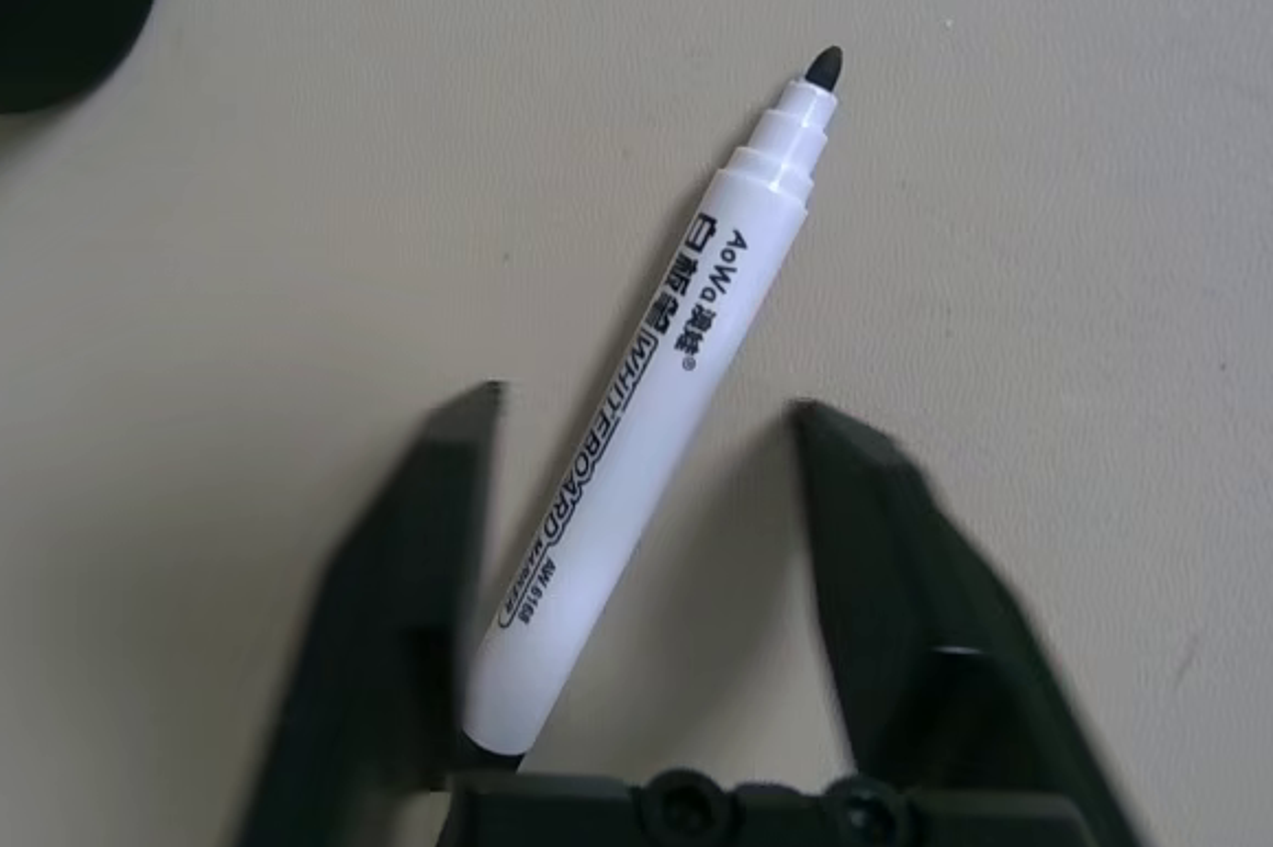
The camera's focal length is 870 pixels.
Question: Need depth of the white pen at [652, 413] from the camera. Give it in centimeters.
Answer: 12.6

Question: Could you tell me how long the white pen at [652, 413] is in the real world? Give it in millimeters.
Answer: 119

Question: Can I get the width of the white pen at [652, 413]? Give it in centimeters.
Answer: 1.4

